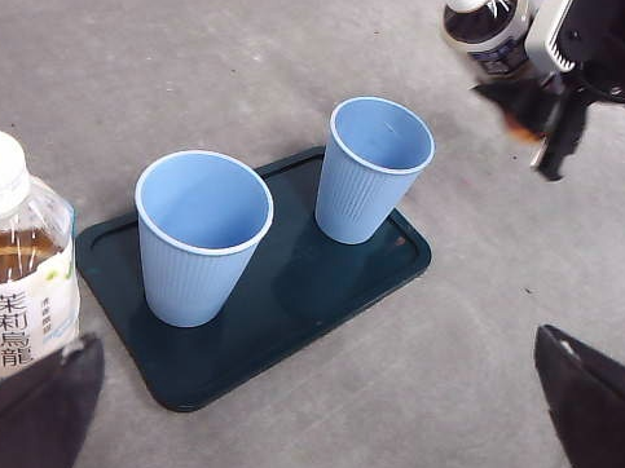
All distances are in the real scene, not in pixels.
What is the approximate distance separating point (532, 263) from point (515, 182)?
0.110 metres

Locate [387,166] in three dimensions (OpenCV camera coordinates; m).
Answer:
(0.064, -0.058, 0.498)

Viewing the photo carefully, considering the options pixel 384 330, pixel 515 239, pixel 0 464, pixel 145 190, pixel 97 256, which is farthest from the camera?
pixel 515 239

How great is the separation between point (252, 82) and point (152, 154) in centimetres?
15.7

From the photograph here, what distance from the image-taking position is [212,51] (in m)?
0.633

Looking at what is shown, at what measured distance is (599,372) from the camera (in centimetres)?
9.9

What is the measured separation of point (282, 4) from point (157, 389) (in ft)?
1.706

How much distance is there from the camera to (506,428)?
44.6 cm

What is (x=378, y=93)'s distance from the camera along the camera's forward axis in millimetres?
667

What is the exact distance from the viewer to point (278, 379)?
422 mm

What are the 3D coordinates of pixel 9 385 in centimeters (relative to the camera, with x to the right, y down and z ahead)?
(-5.0, 2.5, 10.0)

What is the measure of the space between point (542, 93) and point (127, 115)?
36.1 centimetres

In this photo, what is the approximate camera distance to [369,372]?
44.4cm

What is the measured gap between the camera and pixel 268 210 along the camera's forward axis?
1.199 feet

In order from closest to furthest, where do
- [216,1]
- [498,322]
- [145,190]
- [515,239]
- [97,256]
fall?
1. [145,190]
2. [97,256]
3. [498,322]
4. [515,239]
5. [216,1]

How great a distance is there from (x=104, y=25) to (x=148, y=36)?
0.148 ft

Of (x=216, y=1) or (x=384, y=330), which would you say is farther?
(x=216, y=1)

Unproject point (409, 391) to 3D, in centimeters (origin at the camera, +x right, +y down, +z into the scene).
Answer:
(7.2, 11.7, 44.4)

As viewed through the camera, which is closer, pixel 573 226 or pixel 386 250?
pixel 386 250

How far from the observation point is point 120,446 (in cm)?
37.1

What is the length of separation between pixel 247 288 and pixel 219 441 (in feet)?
0.377

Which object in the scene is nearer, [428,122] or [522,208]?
[522,208]

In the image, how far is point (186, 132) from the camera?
0.548 metres
